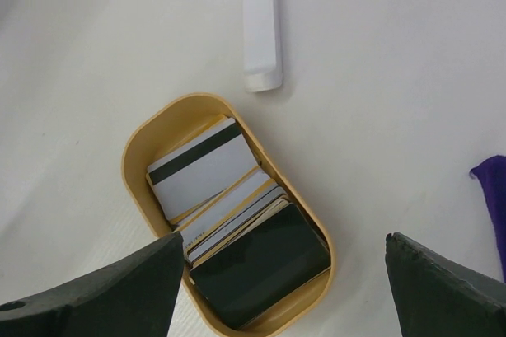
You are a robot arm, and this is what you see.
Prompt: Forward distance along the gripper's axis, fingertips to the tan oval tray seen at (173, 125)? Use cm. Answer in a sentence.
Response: The axial distance from the jaws to the tan oval tray seen at (173, 125) is 15.1 cm.

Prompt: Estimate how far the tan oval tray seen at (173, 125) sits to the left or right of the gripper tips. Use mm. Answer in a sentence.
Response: The lateral shift required before the jaws line up with the tan oval tray seen at (173, 125) is 92 mm to the left.

